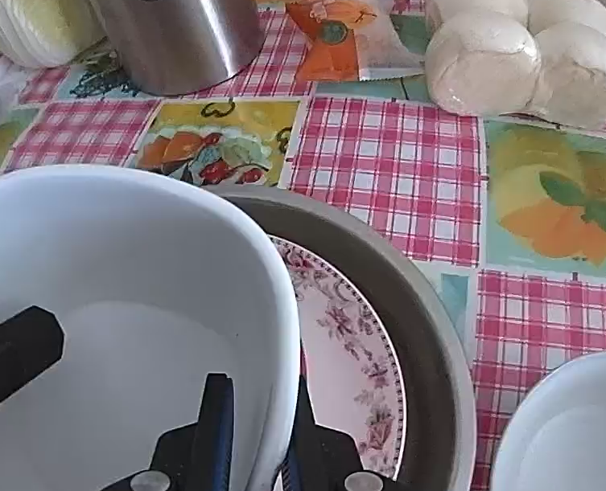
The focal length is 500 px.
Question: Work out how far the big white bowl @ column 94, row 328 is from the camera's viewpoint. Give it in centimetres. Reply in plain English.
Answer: The range from the camera to the big white bowl @ column 94, row 328 is 15.2 centimetres.

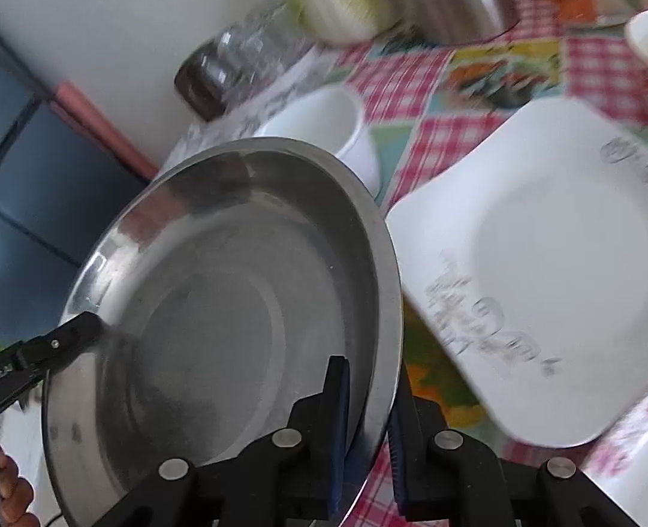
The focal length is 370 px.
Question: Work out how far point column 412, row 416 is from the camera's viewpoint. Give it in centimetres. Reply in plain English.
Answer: The range from the camera to point column 412, row 416 is 8.6 centimetres.

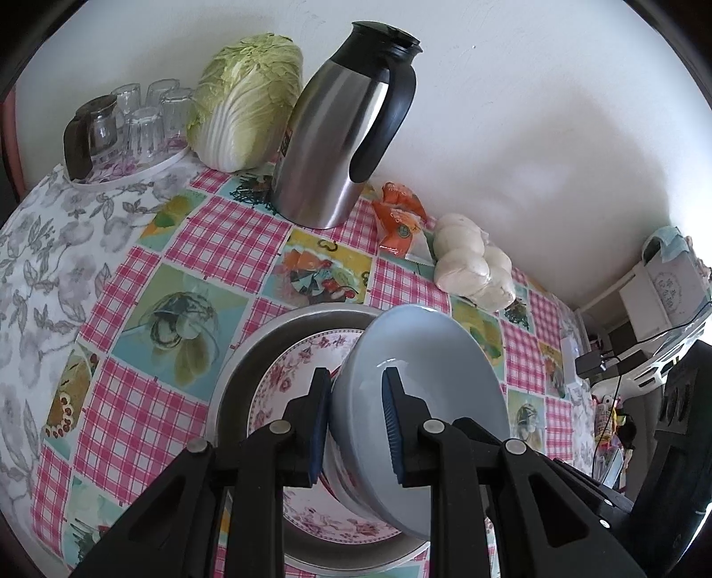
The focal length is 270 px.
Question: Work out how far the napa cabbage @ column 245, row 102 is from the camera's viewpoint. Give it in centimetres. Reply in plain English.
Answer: The range from the camera to the napa cabbage @ column 245, row 102 is 23.4 centimetres.

